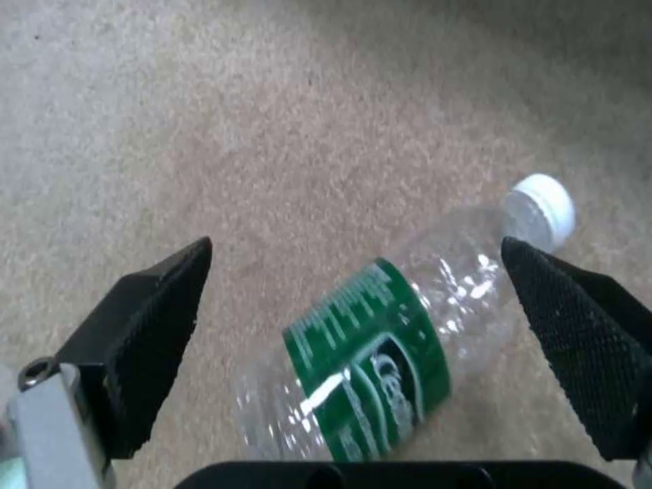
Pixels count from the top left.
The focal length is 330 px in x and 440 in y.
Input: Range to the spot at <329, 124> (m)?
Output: I'd say 0.24 m.
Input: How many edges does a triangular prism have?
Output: A triangular prism has nine edges.
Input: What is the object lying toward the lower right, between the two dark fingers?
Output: A clear plastic bottle
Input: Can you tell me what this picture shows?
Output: A clear plastic bottle with a green label and a white cap lies on a beige carpet, with a gripper's black fingers on either side.
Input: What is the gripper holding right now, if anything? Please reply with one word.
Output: Nothing
